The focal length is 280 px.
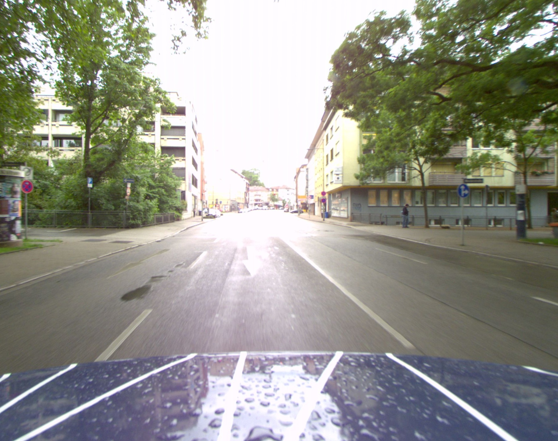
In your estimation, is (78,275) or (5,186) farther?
(5,186)

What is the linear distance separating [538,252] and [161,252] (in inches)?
541

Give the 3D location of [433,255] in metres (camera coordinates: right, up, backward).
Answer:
(5.41, -1.21, -11.04)

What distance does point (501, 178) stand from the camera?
32.8 meters

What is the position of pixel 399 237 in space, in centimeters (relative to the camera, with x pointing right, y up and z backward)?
(662, -95, -1705)

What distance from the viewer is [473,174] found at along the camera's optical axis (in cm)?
3241

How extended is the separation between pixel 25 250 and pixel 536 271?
16.4 metres

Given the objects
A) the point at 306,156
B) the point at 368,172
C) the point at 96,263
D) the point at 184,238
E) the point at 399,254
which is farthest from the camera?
the point at 306,156

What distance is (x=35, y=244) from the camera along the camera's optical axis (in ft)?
37.1

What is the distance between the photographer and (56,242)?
11.9m

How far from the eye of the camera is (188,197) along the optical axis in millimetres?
40600

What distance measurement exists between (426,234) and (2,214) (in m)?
21.3

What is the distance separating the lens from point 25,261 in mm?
7848

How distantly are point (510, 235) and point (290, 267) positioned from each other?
722 inches

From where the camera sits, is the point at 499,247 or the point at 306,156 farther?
the point at 306,156

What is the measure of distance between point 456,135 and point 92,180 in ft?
78.8

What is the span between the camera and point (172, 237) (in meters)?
17.1

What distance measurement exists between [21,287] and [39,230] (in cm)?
1458

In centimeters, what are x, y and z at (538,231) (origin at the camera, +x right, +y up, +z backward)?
(1856, -72, -2324)

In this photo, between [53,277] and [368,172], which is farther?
[368,172]

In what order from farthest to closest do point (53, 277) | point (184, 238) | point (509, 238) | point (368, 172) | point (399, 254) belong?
point (368, 172) > point (509, 238) > point (184, 238) > point (399, 254) > point (53, 277)

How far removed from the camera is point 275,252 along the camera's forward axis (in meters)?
10.5

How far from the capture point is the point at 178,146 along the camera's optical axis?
39929mm
